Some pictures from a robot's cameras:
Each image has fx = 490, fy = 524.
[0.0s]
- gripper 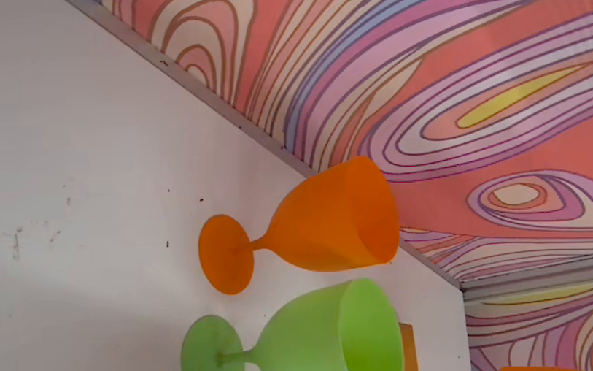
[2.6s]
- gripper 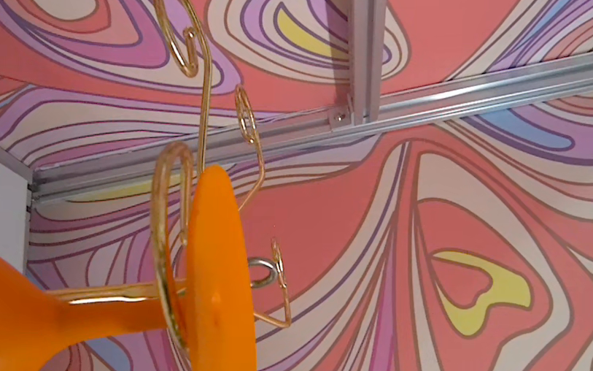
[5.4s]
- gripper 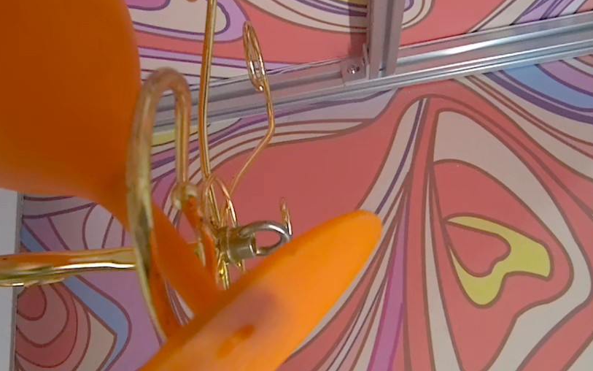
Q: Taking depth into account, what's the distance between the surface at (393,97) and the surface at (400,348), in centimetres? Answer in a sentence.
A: The 3D distance between the surface at (393,97) and the surface at (400,348) comes to 27.6 cm.
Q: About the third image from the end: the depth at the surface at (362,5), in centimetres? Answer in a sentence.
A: The surface at (362,5) lies at roughly 48.3 cm from the camera.
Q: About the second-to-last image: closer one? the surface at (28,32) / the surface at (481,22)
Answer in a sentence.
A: Out of the surface at (28,32) and the surface at (481,22), closest to the camera is the surface at (28,32).
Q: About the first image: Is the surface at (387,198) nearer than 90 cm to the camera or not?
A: Yes.
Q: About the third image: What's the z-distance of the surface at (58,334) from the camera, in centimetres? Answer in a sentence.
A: The surface at (58,334) appears at a camera distance of 56.8 cm.
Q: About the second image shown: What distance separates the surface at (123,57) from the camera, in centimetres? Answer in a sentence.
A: Seen from the camera, the surface at (123,57) lies at a depth of 50.6 cm.
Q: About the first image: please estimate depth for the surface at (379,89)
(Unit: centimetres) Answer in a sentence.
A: Seen from the camera, the surface at (379,89) lies at a depth of 57.5 cm.
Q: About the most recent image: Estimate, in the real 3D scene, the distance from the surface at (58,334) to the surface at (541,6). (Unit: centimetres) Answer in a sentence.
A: The Euclidean distance from the surface at (58,334) to the surface at (541,6) measures 66.1 cm.
